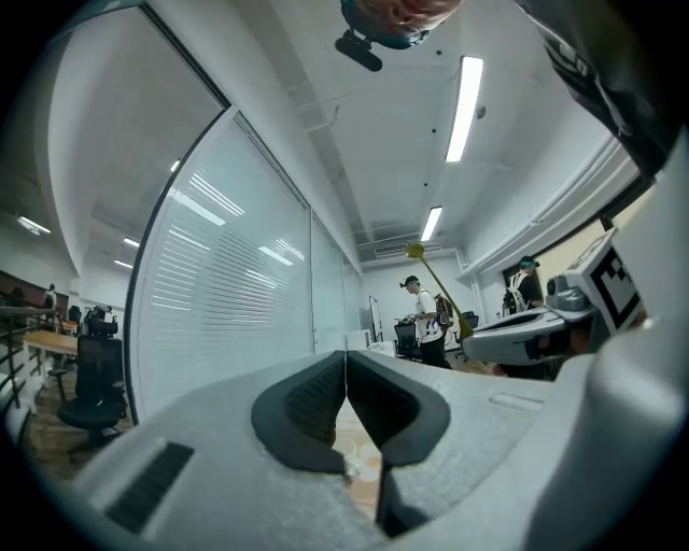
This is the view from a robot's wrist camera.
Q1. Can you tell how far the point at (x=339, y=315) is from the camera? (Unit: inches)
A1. About 80.2 in

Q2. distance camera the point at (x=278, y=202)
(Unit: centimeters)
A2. About 108.3 cm

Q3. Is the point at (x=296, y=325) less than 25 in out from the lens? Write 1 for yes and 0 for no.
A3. 0

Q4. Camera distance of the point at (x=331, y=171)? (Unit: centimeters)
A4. About 238.7 cm

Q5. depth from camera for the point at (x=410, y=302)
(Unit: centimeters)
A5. About 424.2 cm

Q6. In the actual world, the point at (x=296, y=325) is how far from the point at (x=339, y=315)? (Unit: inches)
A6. About 40.2 in

